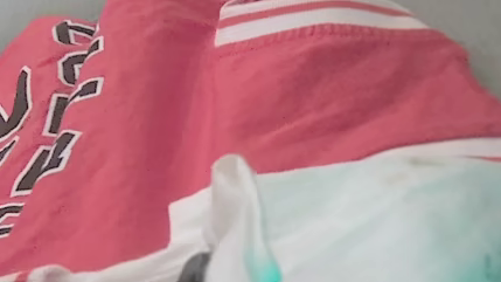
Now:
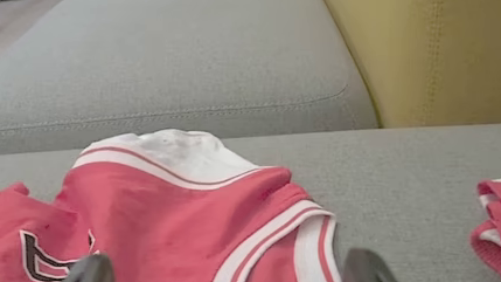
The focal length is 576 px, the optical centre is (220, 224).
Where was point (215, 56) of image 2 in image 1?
out of view
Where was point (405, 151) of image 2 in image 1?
out of view
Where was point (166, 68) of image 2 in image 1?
out of view
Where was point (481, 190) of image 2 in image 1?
out of view
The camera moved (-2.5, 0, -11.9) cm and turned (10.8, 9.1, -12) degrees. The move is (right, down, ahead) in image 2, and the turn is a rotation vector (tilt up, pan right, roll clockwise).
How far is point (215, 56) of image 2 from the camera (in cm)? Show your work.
Match in image 1: out of view, so can't triangulate
Depth by eye ≈ 72.0 cm
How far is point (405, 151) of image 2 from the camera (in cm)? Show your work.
Match in image 1: out of view, so can't triangulate
Depth by eye ≈ 42.4 cm
